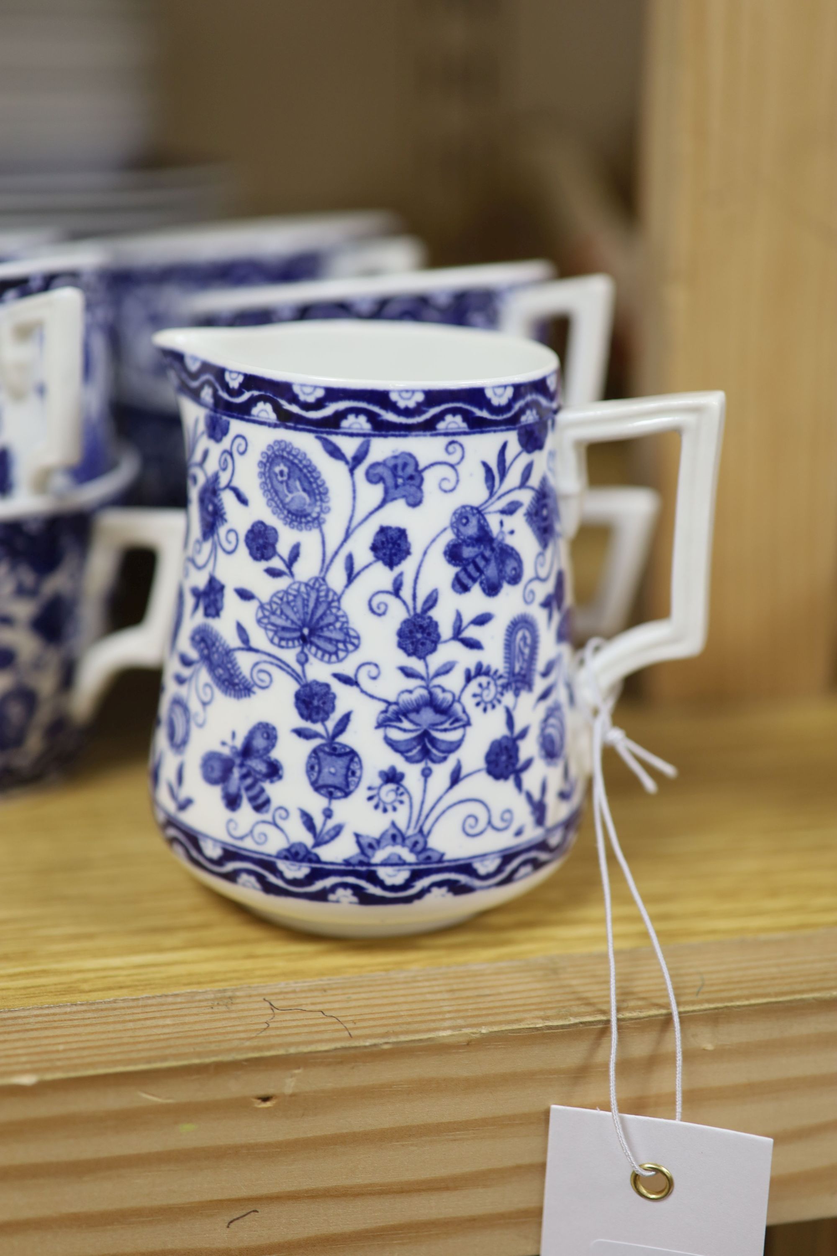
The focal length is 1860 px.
### Give me the width of the jug handle at pixel x=685, y=520, please. Report lengths in mm.
22

### Give me the longest visible dimension of the jug rim. Report lengths in mm.
63

